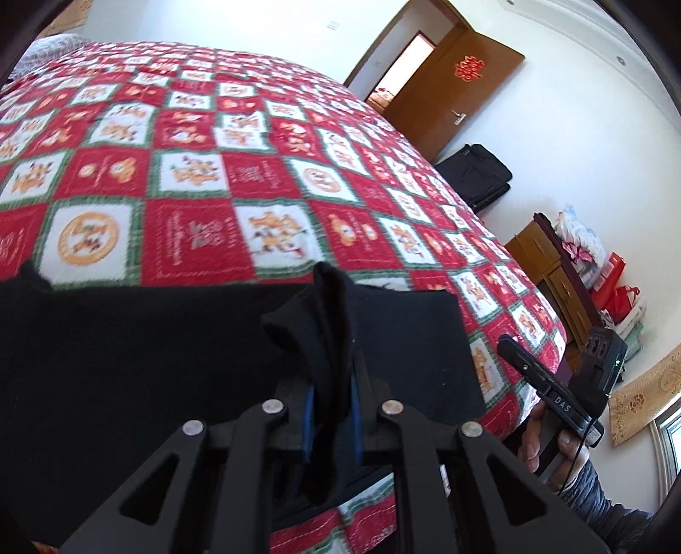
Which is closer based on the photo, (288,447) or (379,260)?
(288,447)

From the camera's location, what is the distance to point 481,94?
1.625m

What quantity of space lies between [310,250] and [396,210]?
21.5 centimetres

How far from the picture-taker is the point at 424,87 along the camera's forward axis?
2064mm

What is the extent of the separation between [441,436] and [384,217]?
0.317 metres

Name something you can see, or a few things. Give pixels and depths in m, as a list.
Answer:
- black fabric pants (128, 341): 0.096 m

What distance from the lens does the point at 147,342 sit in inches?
4.03

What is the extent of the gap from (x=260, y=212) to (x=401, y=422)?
22.0cm

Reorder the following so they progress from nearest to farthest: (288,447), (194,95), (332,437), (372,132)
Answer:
1. (288,447)
2. (332,437)
3. (194,95)
4. (372,132)

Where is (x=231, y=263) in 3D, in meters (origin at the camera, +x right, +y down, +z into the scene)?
(-0.077, -0.021, 0.186)

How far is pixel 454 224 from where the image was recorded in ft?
1.681

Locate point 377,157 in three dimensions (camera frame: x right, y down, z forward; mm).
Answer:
(102, -303, 530)

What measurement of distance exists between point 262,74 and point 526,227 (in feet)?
5.215

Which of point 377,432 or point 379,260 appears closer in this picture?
point 377,432

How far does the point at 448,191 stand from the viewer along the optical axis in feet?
2.354

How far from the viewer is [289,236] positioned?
0.762 ft

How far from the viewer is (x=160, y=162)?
201 mm

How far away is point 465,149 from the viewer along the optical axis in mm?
1974
